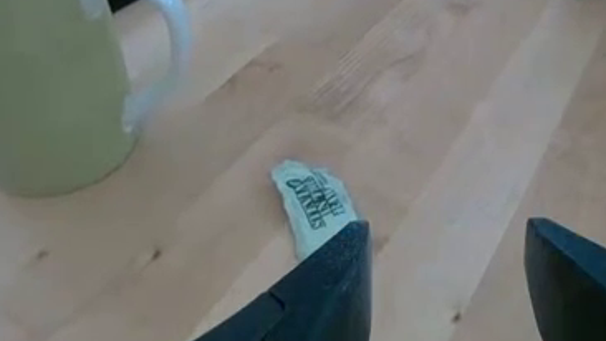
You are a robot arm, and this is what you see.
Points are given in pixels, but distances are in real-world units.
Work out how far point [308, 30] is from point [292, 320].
31.7 cm

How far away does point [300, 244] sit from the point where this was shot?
25.3 cm

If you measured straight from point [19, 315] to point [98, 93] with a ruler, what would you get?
9.9 cm

